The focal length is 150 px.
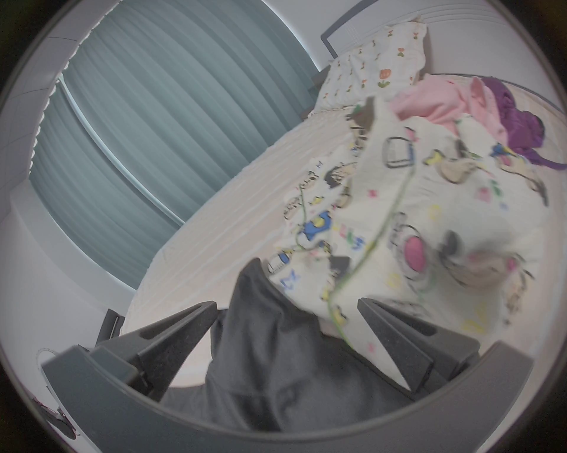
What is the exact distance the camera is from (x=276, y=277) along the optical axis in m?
0.168

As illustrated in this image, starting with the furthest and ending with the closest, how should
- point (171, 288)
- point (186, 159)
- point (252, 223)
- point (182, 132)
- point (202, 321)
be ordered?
point (186, 159)
point (182, 132)
point (171, 288)
point (252, 223)
point (202, 321)

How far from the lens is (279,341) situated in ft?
0.382

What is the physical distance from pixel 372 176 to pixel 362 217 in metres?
0.032

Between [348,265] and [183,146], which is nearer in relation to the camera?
[348,265]

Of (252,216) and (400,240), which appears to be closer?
(400,240)

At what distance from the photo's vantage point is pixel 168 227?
51.49 inches

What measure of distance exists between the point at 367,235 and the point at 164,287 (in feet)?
2.067

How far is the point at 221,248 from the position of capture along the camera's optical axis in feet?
1.120

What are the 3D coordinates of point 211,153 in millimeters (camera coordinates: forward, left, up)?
(1096, 576, 592)

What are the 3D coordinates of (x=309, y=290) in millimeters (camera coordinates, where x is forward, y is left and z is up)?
(133, -24, -58)

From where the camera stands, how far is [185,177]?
3.719ft

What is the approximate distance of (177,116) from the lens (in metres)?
0.862

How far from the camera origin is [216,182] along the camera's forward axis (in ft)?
4.033

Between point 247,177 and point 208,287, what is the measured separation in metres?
0.517

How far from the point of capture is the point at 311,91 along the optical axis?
101.1 cm

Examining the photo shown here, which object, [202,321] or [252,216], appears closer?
[202,321]

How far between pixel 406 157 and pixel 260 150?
1.272 m

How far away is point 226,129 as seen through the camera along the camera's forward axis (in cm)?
102.7

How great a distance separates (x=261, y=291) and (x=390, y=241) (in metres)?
0.128

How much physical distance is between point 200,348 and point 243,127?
1316 millimetres

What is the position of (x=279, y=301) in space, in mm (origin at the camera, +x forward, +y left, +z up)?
(144, 4, -74)

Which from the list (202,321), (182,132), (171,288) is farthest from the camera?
(182,132)
